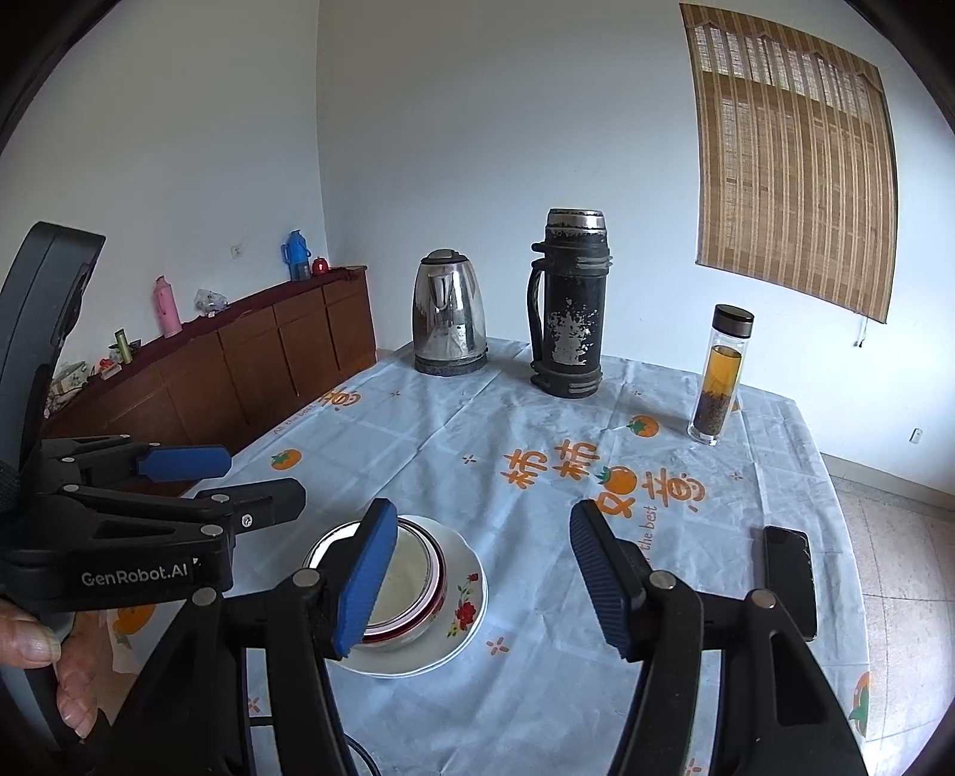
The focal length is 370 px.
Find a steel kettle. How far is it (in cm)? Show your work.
Pixel: (446, 311)
Edges: (412, 315), (482, 309)
Apparent size = sqrt((482 - 412)^2 + (315 - 309)^2) = 70 px
Actual size ≈ 14.6 cm
Depth = focal length * actual size / apparent size = 370 * 14.6 / 70 = 77.2 cm
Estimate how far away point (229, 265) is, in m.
1.89
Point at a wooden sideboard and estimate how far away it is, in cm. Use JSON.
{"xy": [224, 381], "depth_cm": 169.6}
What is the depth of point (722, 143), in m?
1.09
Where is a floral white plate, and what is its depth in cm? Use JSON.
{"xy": [459, 618], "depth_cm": 27.9}
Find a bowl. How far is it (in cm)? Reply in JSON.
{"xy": [409, 615], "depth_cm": 23.0}
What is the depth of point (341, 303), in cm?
236.2
